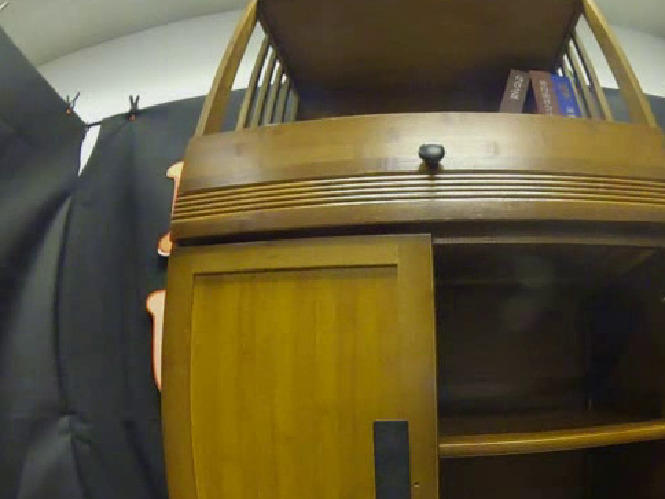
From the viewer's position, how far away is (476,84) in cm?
92.1

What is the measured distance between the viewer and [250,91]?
747 mm

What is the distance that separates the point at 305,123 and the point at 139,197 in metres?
0.841

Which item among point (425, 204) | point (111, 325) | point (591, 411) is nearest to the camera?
point (425, 204)

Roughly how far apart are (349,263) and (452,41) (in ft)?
2.195

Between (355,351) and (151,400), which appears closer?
(355,351)

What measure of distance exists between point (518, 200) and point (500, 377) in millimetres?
437

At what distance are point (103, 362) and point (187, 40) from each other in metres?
1.887

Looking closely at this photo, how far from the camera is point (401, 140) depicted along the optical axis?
480 millimetres

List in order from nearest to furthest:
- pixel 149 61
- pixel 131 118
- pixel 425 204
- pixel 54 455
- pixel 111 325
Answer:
pixel 425 204, pixel 54 455, pixel 111 325, pixel 131 118, pixel 149 61

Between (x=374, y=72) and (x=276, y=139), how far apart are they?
54.4cm

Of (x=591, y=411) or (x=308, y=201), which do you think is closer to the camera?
(x=308, y=201)

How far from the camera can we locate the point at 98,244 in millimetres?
1154

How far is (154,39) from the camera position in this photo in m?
2.082

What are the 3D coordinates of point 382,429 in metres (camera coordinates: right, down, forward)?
(0.040, 0.174, 0.344)

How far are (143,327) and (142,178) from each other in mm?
494

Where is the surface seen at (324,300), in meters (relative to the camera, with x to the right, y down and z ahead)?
(-0.008, 0.056, 0.431)

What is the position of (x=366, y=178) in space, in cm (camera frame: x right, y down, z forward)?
(3.4, -8.8, 46.7)

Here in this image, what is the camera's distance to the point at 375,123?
50.1 centimetres

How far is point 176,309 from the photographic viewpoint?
454 millimetres

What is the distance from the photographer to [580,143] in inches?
17.06

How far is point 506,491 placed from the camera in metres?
0.634

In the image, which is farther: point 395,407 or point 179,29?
point 179,29
